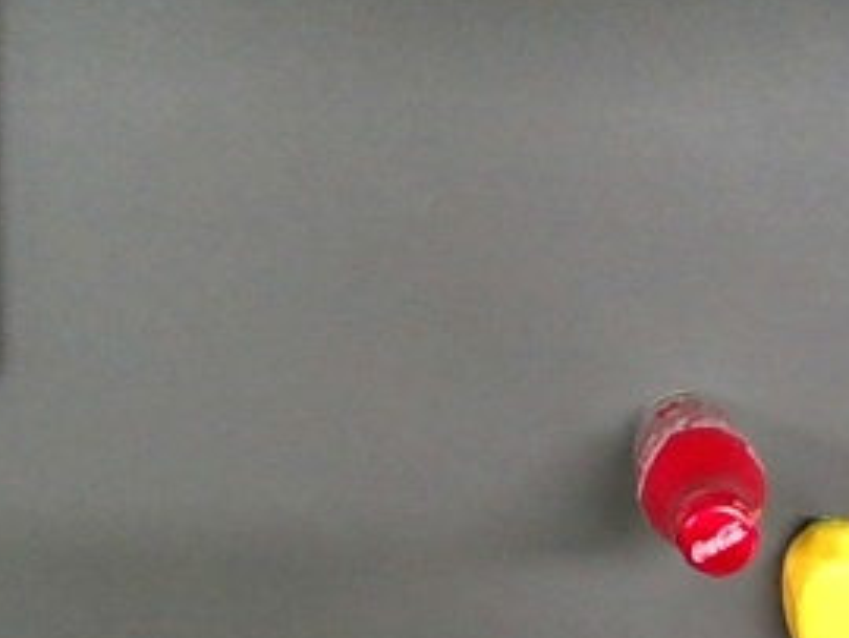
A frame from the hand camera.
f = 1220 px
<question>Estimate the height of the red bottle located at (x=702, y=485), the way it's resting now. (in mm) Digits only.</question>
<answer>185</answer>
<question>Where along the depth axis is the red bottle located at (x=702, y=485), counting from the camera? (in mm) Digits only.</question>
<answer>441</answer>
